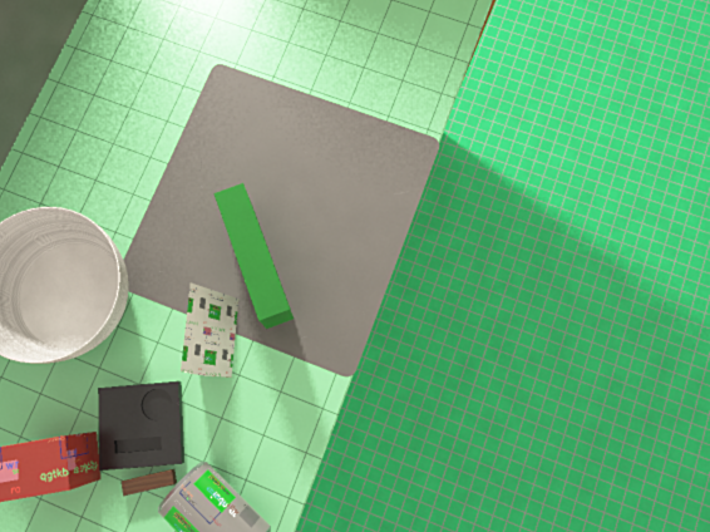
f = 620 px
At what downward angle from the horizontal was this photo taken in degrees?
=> about 78°
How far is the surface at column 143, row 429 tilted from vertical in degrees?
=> about 89°
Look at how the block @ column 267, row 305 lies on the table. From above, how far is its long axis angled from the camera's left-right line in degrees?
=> about 69°
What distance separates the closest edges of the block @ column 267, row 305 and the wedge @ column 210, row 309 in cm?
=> about 2.0 cm
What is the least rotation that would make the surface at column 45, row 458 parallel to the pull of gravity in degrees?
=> about 90°
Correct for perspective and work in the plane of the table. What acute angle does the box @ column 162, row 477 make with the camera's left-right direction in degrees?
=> about 14°
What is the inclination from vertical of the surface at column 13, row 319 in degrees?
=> about 26°
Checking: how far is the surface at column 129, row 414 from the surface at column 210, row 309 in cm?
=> about 16.2 cm
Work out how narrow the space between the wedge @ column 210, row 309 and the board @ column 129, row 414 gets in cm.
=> about 2.3 cm
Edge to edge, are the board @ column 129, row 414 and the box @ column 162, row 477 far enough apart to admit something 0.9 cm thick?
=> no
